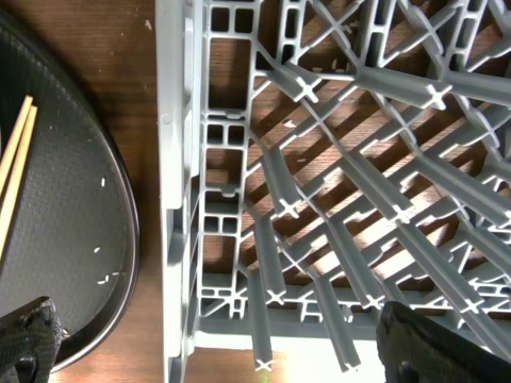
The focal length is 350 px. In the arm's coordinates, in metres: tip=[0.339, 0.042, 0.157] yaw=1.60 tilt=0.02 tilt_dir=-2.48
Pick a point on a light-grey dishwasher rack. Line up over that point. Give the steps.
Light-grey dishwasher rack: pixel (180, 213)
Where the gripper would land: (220, 148)
Offset right in the picture: about -0.019 m
Offset up in the picture: about -0.008 m
Picture right, in the arm's axes = (cos(yaw), sin(yaw)) = (cos(1.60), sin(1.60)) = (-0.029, 1.000)
Picture up, in the arm's axes = (-sin(yaw), cos(yaw)) = (-1.000, -0.029)
Move = offset right * picture right + offset up * picture up = -0.019 * (-0.029, 1.000) + (-0.008) * (-1.000, -0.029) = (0.009, -0.019) m
Goal = tip + move = (0.339, 0.042) + (0.009, -0.019) = (0.348, 0.023) m
Distance to move = sqrt(0.009^2 + (-0.019)^2) = 0.021 m
Lined up before moving (within 0.02 m)? 0.021 >= 0.02, so no
